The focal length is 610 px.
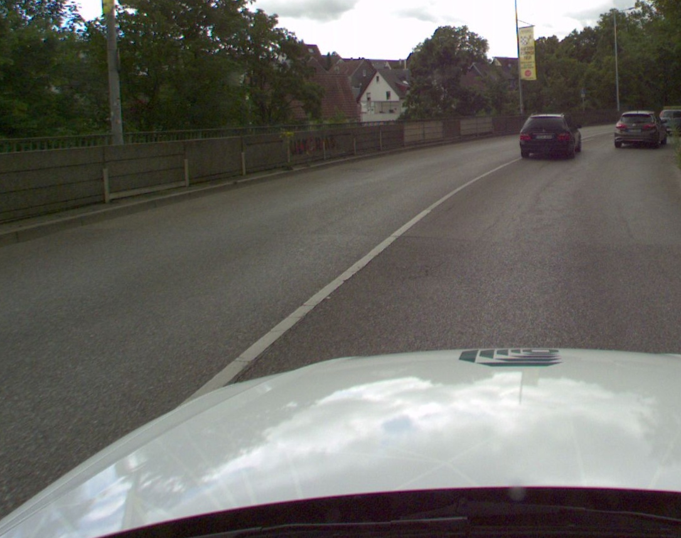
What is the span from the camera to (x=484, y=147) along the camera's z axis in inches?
973

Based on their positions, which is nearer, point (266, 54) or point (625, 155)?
point (625, 155)

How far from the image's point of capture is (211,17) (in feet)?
69.2

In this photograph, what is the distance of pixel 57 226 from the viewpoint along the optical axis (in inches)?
371

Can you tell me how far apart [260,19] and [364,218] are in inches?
684

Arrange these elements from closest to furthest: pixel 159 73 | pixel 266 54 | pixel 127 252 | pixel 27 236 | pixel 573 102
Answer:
pixel 127 252 → pixel 27 236 → pixel 159 73 → pixel 266 54 → pixel 573 102

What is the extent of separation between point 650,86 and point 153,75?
216 feet

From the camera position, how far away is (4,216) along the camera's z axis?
9.23 meters

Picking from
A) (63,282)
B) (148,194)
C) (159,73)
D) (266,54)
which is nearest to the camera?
(63,282)

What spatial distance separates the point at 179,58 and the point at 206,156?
10.9m

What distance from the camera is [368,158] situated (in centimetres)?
2011

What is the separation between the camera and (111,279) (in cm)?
677

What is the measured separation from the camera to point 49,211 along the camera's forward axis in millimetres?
9958

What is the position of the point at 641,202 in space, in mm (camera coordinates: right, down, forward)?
(5128, -975, 9666)

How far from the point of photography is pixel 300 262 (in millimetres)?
7016

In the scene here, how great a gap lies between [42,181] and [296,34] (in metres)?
22.3

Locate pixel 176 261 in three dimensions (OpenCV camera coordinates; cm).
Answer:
(-166, -15, 740)

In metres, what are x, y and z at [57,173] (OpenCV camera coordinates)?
(-3.88, -1.45, 9.96)

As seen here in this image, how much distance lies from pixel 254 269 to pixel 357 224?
8.37ft

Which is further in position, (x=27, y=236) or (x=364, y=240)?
(x=27, y=236)

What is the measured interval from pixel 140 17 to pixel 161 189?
11224mm

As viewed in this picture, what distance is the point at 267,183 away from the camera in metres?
14.5

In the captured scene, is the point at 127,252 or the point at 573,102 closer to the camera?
the point at 127,252
